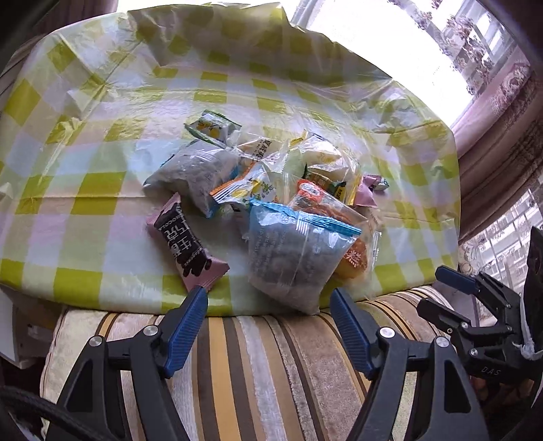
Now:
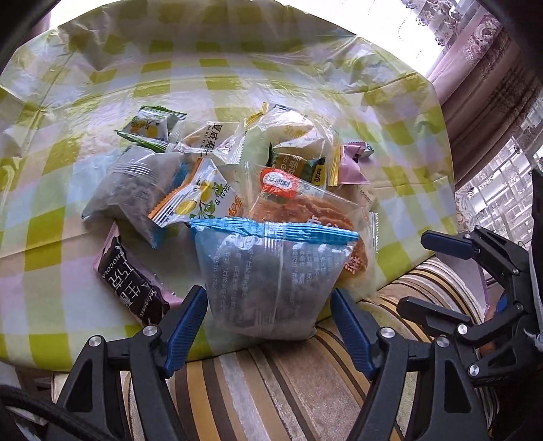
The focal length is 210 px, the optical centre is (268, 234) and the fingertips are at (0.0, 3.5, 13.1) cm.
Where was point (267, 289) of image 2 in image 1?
[293, 255]
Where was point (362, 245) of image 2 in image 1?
[364, 249]
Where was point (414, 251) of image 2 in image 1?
[411, 275]
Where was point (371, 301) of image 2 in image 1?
[369, 302]
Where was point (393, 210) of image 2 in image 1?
[398, 238]
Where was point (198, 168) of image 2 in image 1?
[251, 169]
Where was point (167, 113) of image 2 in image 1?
[228, 122]
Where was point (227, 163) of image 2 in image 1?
[272, 171]
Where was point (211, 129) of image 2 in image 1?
[262, 143]
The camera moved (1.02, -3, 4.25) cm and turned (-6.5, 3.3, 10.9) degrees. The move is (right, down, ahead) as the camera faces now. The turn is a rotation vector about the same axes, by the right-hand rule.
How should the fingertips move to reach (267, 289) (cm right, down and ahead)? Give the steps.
Same point in image 1: (293, 255)
Lens distortion: small
Without the rotation = (293, 255) rotated by (6.5, -3.3, -10.9) degrees = (282, 227)
Parallax in y = 227 - 289 = -62 px
Pixels from centre = 227 - 234 = -7 px
Depth = (focal length * move down - pixels from centre * move ahead) / parallax = (210 * (-3) - (-7) * 4.25) / (-62) = (-630 - (-29.75)) / (-62) = -600.25 / (-62) = 9.7 cm
Right of the camera = (x - centre x) * depth / focal length = (267 - 268) * 9.7 / 210 = 0.0 cm
Down from the camera = (y - centre y) * depth / focal length = (289 - 234) * 9.7 / 210 = 2.5 cm
From the fingertips = (right, down, depth) - fingertips = (0.0, 2.5, 9.7) - (0.0, 3.5, 13.1) = (0.0, -1.0, -3.4) cm
Would closing now pinch that exact spot? maybe
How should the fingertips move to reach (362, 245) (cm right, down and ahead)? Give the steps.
Same point in image 1: (364, 249)
Lens distortion: small
Without the rotation = (364, 249) rotated by (6.5, -3.3, -10.9) degrees = (349, 208)
Parallax in y = 208 - 245 = -37 px
Pixels from centre = 208 - 234 = -26 px
Depth = (focal length * move down - pixels from centre * move ahead) / parallax = (210 * (-3) - (-26) * 4.25) / (-37) = (-630 - (-110.5)) / (-37) = -519.5 / (-37) = 14.0 cm
Right of the camera: about 6.8 cm
Down from the camera: about 0.8 cm
From the fingertips = (right, down, depth) - fingertips = (6.8, 0.8, 14.0) - (0.0, 3.5, 13.1) = (6.8, -2.7, 0.9) cm
Would closing now pinch that exact spot? no
